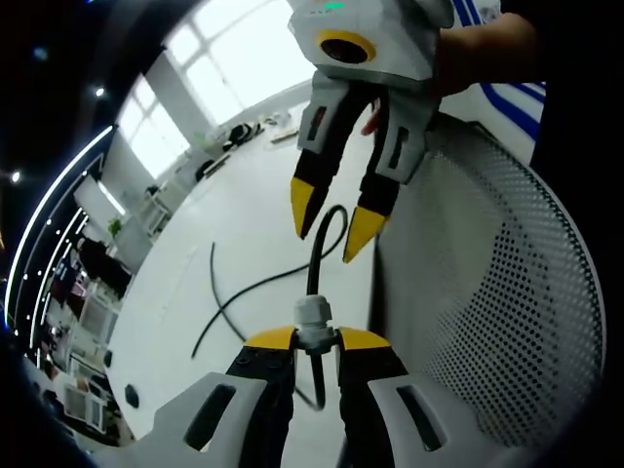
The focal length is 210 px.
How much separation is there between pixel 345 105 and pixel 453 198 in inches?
4.20

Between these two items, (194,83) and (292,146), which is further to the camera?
(194,83)

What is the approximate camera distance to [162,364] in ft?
1.128

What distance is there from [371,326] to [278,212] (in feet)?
1.223

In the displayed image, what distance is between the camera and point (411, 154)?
0.337ft

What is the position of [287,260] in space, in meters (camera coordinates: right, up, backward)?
(-0.057, -0.049, -0.405)

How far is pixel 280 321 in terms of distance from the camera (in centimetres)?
32.1

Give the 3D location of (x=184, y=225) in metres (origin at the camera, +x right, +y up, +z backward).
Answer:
(-0.602, 0.048, -0.811)

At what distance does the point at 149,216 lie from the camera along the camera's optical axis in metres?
2.428

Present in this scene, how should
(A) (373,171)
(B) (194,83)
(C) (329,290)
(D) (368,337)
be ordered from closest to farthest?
(D) (368,337), (A) (373,171), (C) (329,290), (B) (194,83)

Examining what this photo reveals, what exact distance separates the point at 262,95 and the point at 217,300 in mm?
2376

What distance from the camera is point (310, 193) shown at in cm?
14.0

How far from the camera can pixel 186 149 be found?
8.239ft

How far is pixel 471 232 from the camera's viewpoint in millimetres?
117

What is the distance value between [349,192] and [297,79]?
2.079 m

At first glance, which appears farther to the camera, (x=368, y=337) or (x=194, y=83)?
(x=194, y=83)

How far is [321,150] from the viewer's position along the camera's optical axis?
0.418 feet

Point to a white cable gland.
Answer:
(314, 321)

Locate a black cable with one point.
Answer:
[320, 248]
